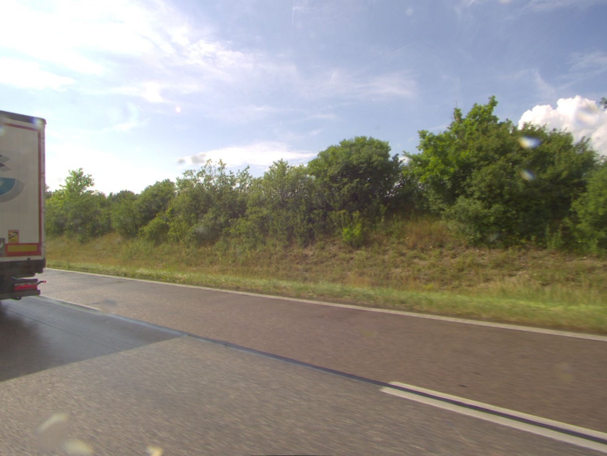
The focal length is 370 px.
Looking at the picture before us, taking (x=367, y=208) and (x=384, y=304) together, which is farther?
(x=367, y=208)

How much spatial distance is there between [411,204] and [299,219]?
5522 mm

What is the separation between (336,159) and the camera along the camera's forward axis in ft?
61.6

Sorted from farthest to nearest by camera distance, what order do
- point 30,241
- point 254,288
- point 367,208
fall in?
1. point 367,208
2. point 254,288
3. point 30,241

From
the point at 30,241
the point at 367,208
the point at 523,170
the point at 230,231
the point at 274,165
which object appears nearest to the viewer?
the point at 30,241

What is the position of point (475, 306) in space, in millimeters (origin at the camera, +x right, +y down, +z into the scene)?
(3296, 1451, 7247)

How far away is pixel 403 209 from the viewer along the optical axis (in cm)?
1777

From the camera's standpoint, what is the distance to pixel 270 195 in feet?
72.5

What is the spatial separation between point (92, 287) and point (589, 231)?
15.3 metres

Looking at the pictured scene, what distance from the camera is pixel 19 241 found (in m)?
7.02

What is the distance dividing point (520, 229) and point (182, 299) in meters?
11.4

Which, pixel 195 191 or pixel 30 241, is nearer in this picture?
pixel 30 241

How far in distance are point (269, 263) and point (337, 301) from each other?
9346mm

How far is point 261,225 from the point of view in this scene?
21384 millimetres

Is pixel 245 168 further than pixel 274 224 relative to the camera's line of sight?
Yes

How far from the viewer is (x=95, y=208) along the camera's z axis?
115ft

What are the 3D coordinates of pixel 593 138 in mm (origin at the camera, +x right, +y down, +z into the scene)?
(11020, -3250, 14662)

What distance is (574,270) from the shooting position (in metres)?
11.3

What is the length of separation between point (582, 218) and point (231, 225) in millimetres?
17115

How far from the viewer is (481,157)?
14.5 metres

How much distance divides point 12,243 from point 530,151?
51.2 feet

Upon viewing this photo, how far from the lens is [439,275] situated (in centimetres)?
1305

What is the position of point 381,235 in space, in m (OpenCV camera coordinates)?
(3.45, 0.32, 16.70)
